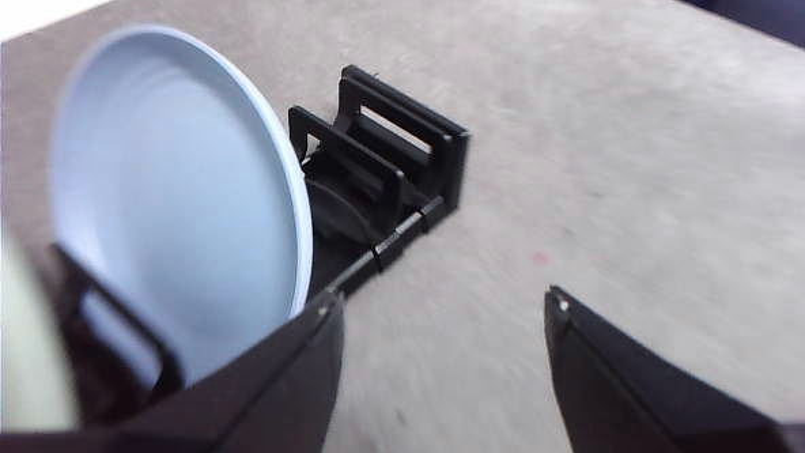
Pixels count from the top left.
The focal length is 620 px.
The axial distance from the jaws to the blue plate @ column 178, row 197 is 206 millimeters.
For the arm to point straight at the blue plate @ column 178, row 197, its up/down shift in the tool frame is 56 millimeters down.
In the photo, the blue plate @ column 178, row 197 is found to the left of the gripper.
